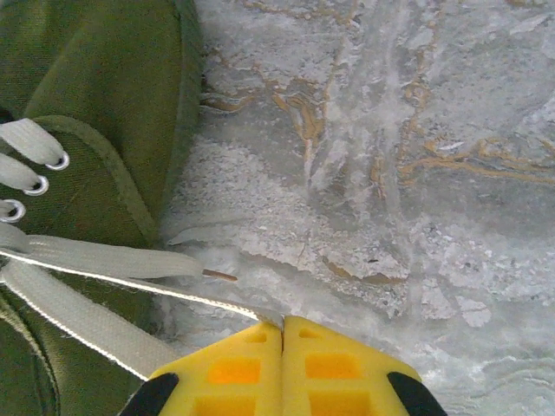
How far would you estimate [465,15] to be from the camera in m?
0.15

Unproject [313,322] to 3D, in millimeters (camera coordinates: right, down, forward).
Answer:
(9, 30, 88)

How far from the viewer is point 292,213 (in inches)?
6.51

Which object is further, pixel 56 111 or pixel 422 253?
pixel 422 253

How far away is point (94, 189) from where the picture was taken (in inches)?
5.04

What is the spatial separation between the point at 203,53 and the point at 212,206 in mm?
77

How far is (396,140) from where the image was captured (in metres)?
0.15

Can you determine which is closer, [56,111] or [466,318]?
[56,111]

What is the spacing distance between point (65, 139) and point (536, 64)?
0.635 ft

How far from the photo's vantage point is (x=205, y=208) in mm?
173

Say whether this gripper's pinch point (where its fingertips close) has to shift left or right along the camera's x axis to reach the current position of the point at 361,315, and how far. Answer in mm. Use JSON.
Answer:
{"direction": "right", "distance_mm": 39}

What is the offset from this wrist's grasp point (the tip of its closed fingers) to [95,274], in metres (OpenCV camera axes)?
(-0.065, -0.012, 0.024)

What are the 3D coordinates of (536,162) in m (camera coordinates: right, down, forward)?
(0.112, -0.020, 0.145)

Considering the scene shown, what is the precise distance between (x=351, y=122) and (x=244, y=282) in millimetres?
94

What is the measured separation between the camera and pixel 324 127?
16.0 centimetres

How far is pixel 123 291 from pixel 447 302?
0.14 m

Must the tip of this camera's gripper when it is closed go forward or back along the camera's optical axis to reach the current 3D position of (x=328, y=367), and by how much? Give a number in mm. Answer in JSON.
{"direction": "back", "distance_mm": 21}

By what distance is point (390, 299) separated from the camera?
0.16 m

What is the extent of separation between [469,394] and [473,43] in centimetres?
15.9

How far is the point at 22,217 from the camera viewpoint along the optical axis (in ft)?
0.40

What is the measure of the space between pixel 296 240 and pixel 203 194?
0.05 m

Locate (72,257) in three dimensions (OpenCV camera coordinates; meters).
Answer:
(-0.072, 0.017, 0.117)

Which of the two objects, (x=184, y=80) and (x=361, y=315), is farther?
(x=361, y=315)

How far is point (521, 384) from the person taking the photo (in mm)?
152

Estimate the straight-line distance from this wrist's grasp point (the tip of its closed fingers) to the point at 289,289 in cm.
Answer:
7.5
